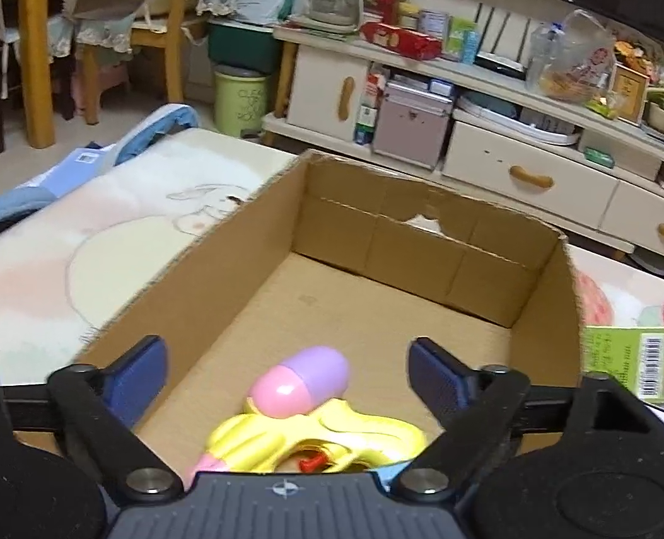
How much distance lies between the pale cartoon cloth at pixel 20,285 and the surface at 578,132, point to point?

I'd say 134.0 centimeters.

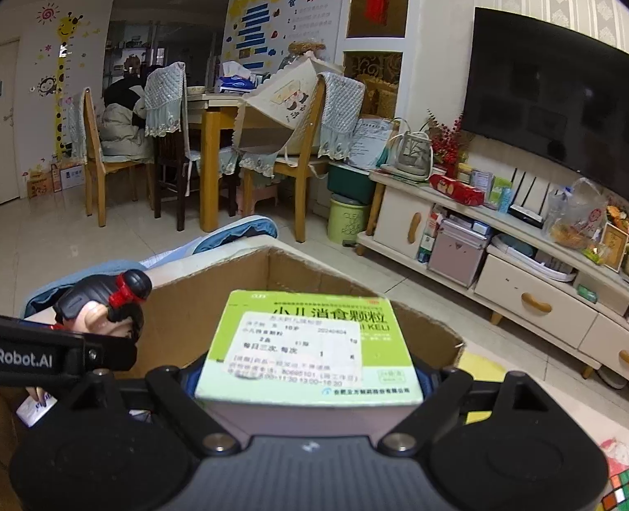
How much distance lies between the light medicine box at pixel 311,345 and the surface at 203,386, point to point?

I'd say 4.2 centimeters.

